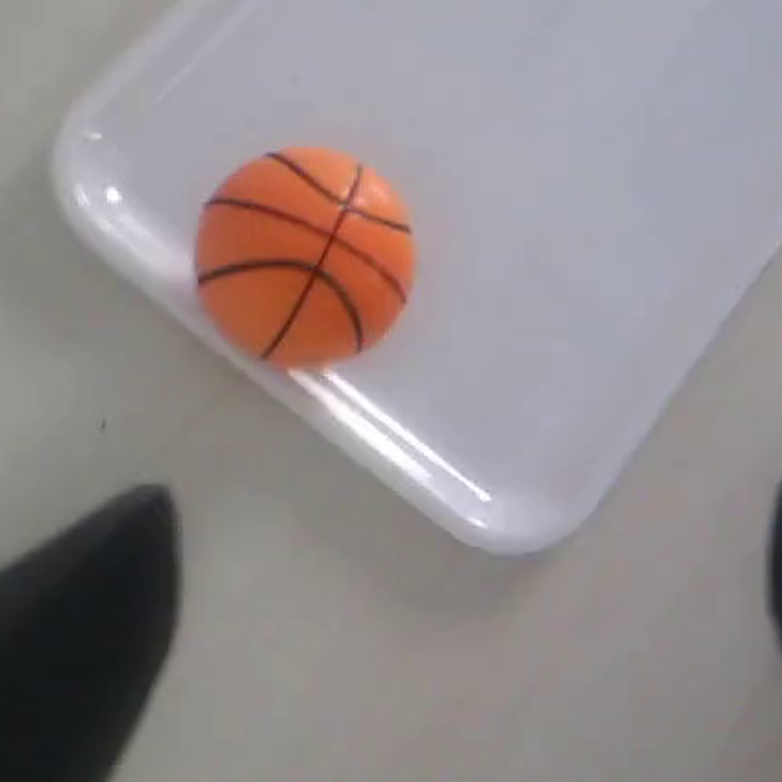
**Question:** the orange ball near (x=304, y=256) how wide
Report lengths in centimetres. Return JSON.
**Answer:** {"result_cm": 5.8}

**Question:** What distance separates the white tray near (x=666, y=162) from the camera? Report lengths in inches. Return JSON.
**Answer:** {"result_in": 12.1}

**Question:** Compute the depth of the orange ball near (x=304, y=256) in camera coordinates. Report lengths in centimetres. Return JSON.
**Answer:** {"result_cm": 23.4}

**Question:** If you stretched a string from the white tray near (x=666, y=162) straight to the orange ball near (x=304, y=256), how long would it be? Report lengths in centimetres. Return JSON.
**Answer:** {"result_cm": 13.6}

